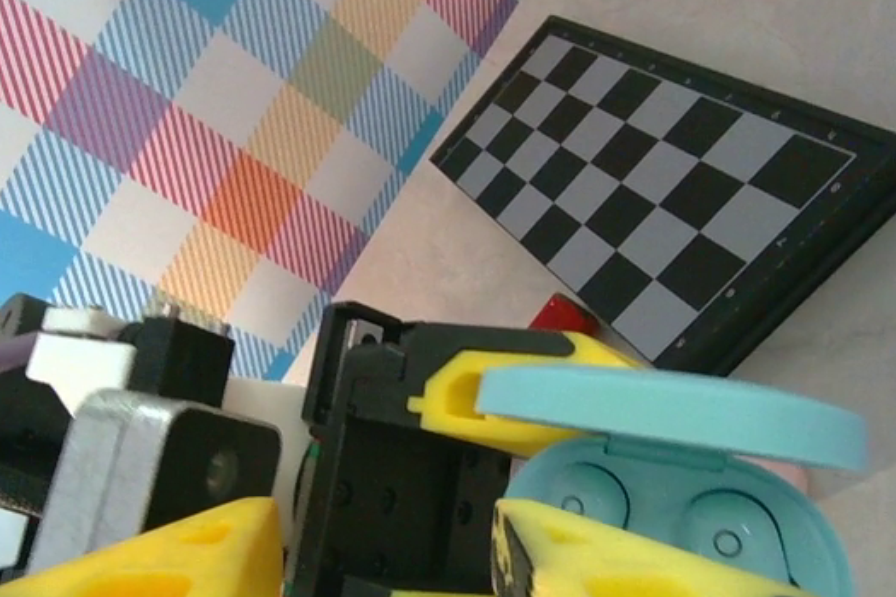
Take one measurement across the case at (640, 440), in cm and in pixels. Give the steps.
True size ≈ 5.8 cm
Opposite edges: (480, 385), (807, 498)
Size in pixels = √((807 − 480)² + (498 − 385)²) = 346 px
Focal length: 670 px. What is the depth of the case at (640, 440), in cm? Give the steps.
Depth = focal length × true size / size in pixels = 670 × 5.8 / 346 = 11.2 cm
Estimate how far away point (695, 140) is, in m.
0.453
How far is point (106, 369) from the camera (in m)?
0.138
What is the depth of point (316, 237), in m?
0.799
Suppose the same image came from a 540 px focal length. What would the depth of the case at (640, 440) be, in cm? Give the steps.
Depth = focal length × true size / size in pixels = 540 × 5.8 / 346 = 9.1 cm
